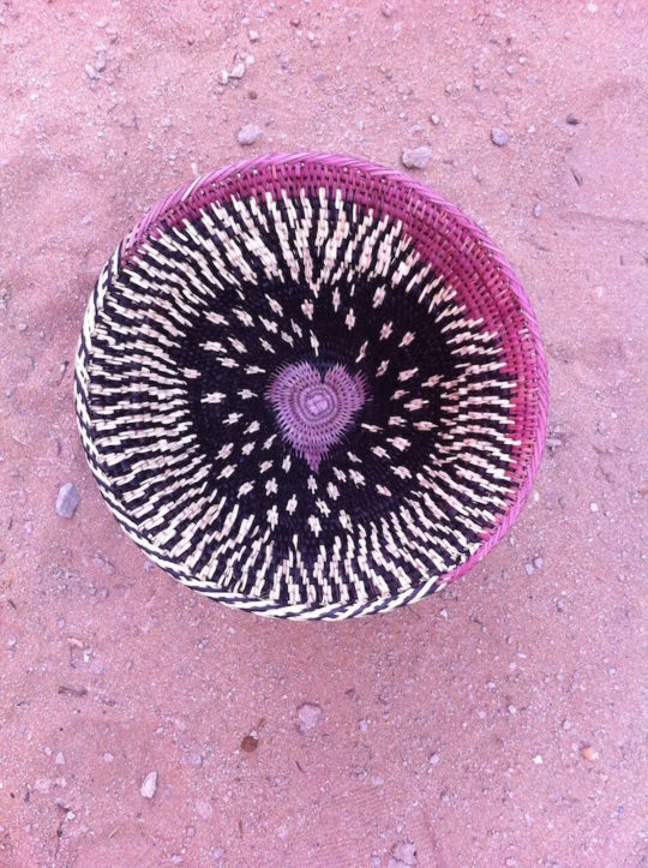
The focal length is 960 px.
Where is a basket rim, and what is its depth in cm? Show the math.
Position in the image: (454, 213)
Endpoints: (270, 155), (486, 551)
Span in the image = √((486 - 270)² + (551 - 155)²) = 451 px
Real span ≈ 23.5 cm
Depth = focal length × real span / span in the image = 960 × 23.5 / 451 = 50.0 cm
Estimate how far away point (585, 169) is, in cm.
63.1
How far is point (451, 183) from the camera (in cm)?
62.6
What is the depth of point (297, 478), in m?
0.570
